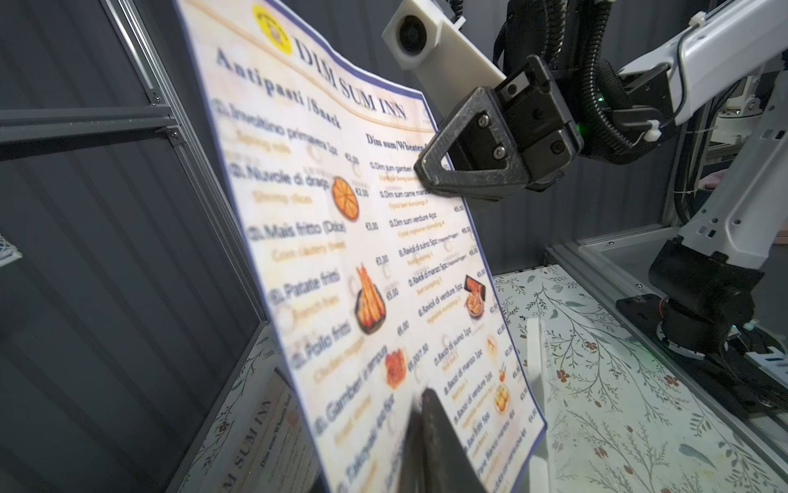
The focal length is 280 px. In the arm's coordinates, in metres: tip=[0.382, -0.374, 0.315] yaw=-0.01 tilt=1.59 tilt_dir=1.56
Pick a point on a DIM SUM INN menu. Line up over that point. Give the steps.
DIM SUM INN menu: pixel (376, 281)
Spot straight below the gripper: (394, 402)
Offset right in the picture ≈ 0.003 m
Offset up in the picture ≈ 0.015 m
Picture right, in the arm's axes = (cos(yaw), sin(yaw)) = (cos(-0.01), sin(-0.01)) = (1.000, -0.010)
Picture up, in the arm's axes = (-sin(yaw), cos(yaw)) = (0.010, 1.000)
Move = offset right * picture right + offset up * picture up = 0.003 * (1.000, -0.010) + 0.015 * (0.010, 1.000) = (0.003, 0.015) m
Target = tip + move = (0.382, -0.374) + (0.003, 0.015) = (0.385, -0.359) m
Distance to move = sqrt(0.003^2 + 0.015^2) = 0.015 m
Lined up before moving (within 0.02 m)? 0.015 < 0.02, so yes
